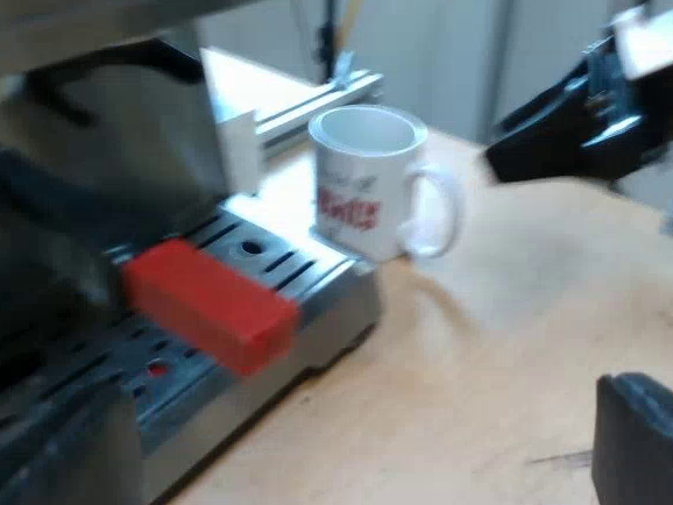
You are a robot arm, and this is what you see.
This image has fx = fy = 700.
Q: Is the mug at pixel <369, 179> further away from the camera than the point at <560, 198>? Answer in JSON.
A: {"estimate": false}
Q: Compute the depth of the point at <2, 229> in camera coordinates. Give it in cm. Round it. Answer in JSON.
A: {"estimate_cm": 22}
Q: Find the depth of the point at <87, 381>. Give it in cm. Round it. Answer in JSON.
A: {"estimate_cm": 35}
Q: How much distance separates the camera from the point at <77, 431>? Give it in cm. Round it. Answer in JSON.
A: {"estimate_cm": 10}
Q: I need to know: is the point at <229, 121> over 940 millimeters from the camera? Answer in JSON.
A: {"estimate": false}
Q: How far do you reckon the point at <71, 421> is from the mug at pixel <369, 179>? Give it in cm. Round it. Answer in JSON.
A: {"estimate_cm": 40}
